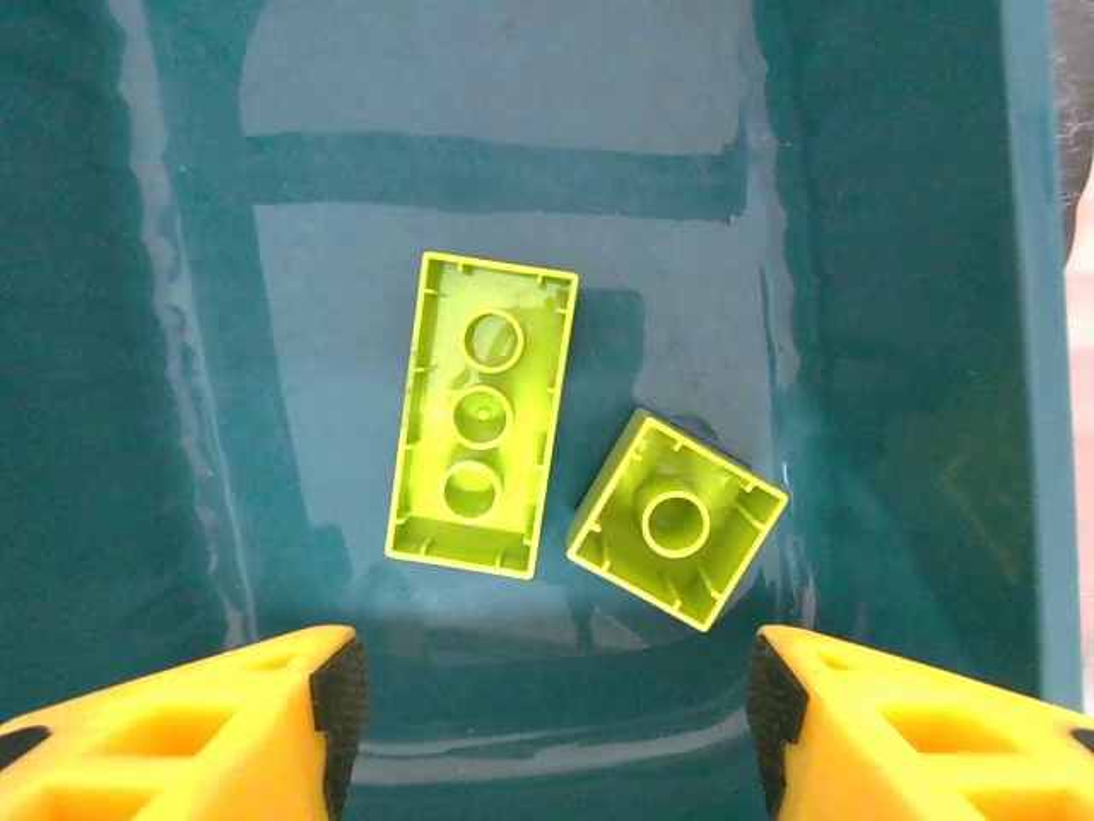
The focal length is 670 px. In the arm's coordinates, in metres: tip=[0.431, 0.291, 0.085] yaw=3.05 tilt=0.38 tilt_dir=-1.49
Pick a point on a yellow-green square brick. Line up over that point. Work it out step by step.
Yellow-green square brick: at (674, 520)
Going straight down, the gripper lands at: (569, 567)
Offset right in the image: about 0.020 m
Offset up in the image: about 0.008 m
Image right, in the arm's axes = (cos(yaw), sin(yaw)) = (cos(3.05), sin(3.05)) = (-0.996, 0.091)
Image up, in the arm's axes = (-sin(yaw), cos(yaw)) = (-0.091, -0.996)
Move = offset right * image right + offset up * image up = 0.020 * (-0.996, 0.091) + 0.008 * (-0.091, -0.996) = (-0.021, -0.006) m
Goal = tip + move = (0.431, 0.291) + (-0.021, -0.006) = (0.410, 0.285) m
Length of the move = sqrt((-0.021)^2 + (-0.006)^2) = 0.022 m
Lined up to begin with (within 0.02 m)? 0.022 >= 0.02, so no
